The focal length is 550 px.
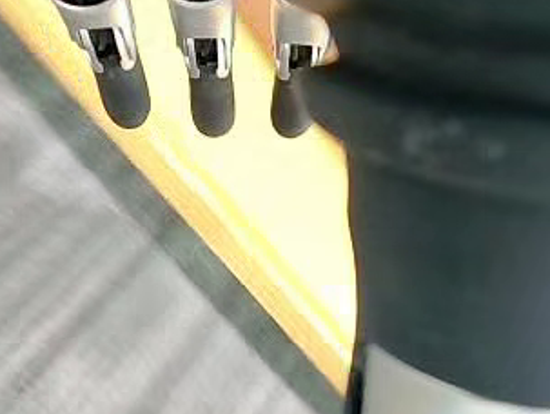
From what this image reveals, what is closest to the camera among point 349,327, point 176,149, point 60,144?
point 176,149

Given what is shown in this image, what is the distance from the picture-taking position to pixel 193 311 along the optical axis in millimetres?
666

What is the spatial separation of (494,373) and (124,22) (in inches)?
4.92

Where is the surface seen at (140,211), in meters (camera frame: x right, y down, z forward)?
(-0.161, 0.006, 0.651)

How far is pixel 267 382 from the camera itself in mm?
710

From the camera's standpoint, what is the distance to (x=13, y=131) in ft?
1.913

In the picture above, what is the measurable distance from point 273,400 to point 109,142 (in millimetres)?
386

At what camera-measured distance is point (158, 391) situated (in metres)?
0.618

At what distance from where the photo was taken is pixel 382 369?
0.065 m

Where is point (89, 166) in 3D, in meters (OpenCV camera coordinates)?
(-0.213, -0.047, 0.625)

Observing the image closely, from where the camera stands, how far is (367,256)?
6.5 cm

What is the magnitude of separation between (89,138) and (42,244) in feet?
0.443

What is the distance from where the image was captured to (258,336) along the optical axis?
2.347ft

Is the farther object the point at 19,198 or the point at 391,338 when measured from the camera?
the point at 19,198

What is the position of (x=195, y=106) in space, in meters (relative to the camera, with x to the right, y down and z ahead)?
(-0.028, -0.035, 0.192)

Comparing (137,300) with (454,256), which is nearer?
(454,256)

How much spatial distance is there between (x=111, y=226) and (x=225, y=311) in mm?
181

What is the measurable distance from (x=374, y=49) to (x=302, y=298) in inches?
18.11

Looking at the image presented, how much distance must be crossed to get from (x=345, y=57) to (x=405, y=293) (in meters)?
0.028

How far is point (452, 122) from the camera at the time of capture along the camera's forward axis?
0.053m

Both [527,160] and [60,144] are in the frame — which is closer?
[527,160]

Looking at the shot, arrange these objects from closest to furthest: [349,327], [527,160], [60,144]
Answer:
[527,160] < [349,327] < [60,144]

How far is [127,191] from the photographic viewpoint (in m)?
0.647
